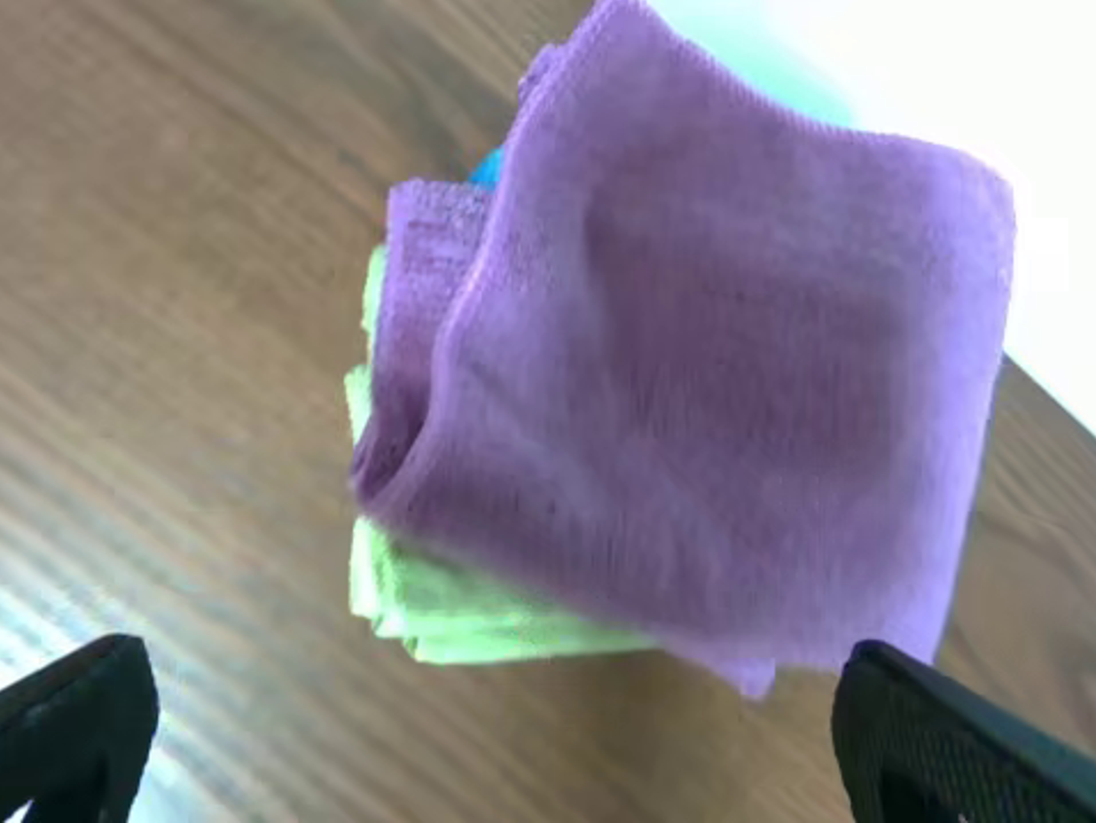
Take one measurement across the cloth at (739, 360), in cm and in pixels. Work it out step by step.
Actual size: about 15.3 cm
Edge pixels: (388, 216), (977, 459)
Apparent size = sqrt((977 - 388)^2 + (459 - 216)^2) = 637 px
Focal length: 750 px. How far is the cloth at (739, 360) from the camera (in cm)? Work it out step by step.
Depth = focal length * actual size / apparent size = 750 * 15.3 / 637 = 18.0 cm
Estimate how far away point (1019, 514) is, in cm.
34.7
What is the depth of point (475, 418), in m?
0.139
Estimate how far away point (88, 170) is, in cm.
25.6
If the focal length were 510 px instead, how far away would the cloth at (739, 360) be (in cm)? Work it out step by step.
Depth = focal length * actual size / apparent size = 510 * 15.3 / 637 = 12.2 cm
